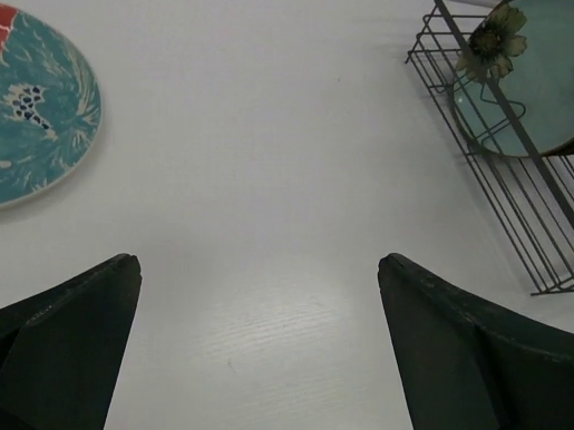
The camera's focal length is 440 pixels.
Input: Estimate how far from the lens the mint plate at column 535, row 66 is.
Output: 52.7 cm
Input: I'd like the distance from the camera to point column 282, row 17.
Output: 56.6 cm
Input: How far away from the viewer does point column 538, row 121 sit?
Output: 52.0 cm
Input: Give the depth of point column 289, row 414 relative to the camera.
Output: 36.9 cm
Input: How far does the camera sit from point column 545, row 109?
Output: 51.6 cm
